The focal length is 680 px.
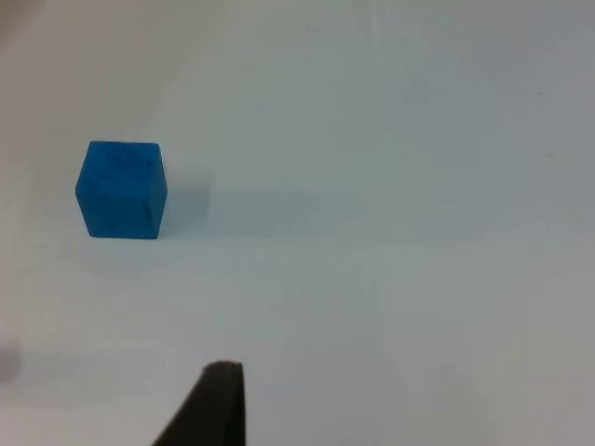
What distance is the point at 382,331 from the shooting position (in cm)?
44.9

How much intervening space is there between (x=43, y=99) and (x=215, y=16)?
0.190m

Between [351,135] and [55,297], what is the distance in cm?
26.6

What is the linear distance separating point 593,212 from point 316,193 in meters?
0.206

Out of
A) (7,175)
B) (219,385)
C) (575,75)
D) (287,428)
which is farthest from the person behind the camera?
(575,75)

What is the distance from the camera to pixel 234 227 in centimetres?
50.3

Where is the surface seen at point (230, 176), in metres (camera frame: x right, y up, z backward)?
(-0.053, 0.036, -0.535)

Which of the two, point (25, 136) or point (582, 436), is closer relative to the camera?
point (582, 436)

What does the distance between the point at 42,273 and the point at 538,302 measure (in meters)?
0.338

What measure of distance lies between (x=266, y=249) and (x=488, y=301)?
0.513 ft

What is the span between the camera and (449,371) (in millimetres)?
433

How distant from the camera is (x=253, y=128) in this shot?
57.2 centimetres

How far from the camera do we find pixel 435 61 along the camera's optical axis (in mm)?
639

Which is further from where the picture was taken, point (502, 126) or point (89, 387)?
point (502, 126)

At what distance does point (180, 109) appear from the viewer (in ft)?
1.919

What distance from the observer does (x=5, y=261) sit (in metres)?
0.476

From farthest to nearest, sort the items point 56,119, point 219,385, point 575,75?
point 575,75 > point 56,119 > point 219,385

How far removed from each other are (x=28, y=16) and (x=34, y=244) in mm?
291

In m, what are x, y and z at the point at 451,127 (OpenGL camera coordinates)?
(0.129, 0.080, -0.581)

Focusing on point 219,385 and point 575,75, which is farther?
point 575,75

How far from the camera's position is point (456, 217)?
1.695 ft

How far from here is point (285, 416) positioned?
409 mm

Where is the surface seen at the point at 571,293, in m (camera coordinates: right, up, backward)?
(0.186, -0.048, -0.475)
